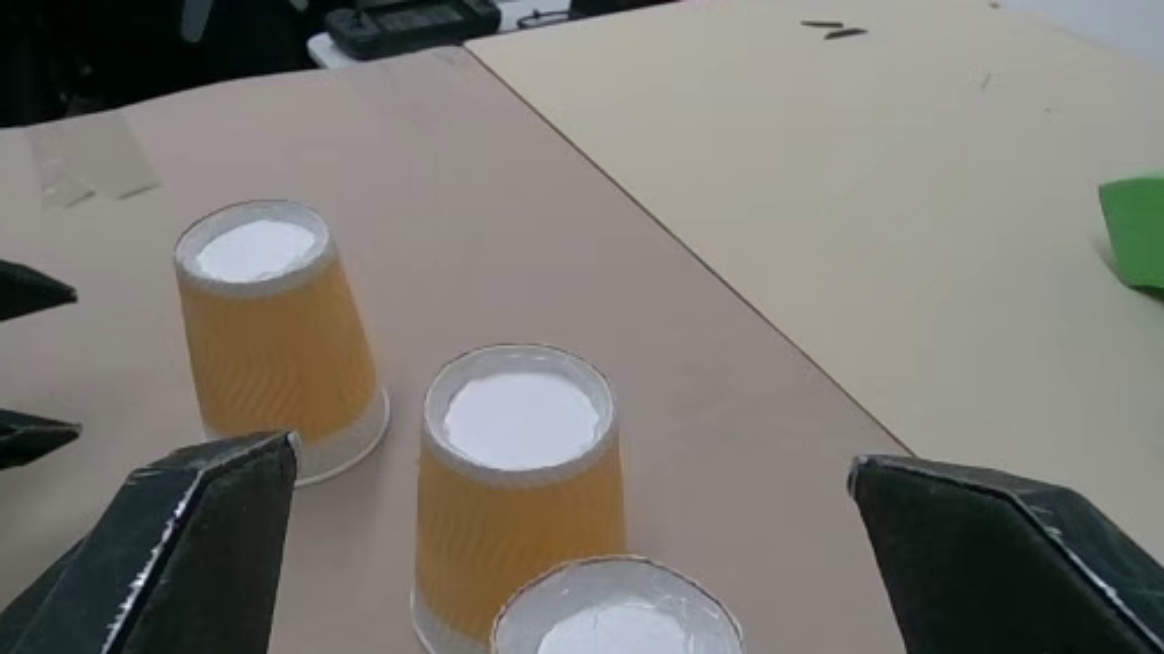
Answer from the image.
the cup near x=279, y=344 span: 10.0 cm
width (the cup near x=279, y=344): 6.0 cm
